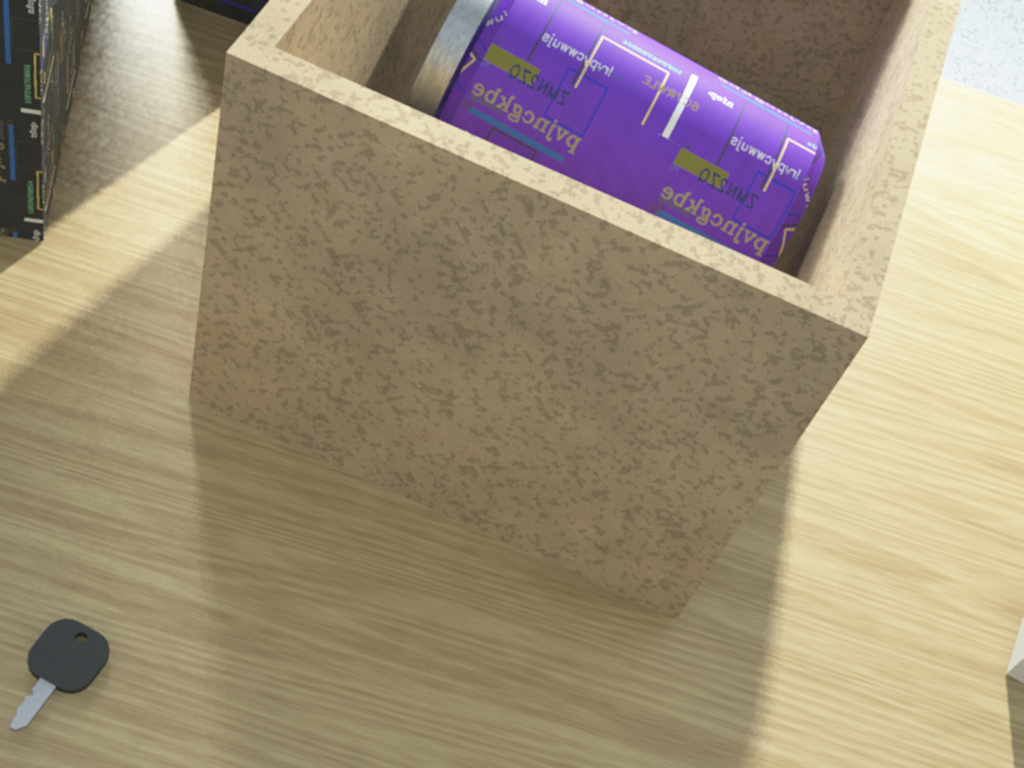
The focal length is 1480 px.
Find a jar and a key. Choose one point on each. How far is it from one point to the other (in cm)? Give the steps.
Jar: pixel (621, 118), depth ~ 52.0 cm
Key: pixel (61, 665), depth ~ 47.8 cm
Offset in the image plane ~ 26.1 cm
Depth offset = 52.0 - 47.8 = 4.2 cm
Total distance = sqrt(offset in the image plane**2 + depth offset**2) = sqrt(26.1**2 + 4.2**2) = 26.4 cm
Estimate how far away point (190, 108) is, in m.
0.645
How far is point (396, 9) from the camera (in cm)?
55.9
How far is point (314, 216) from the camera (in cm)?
45.9
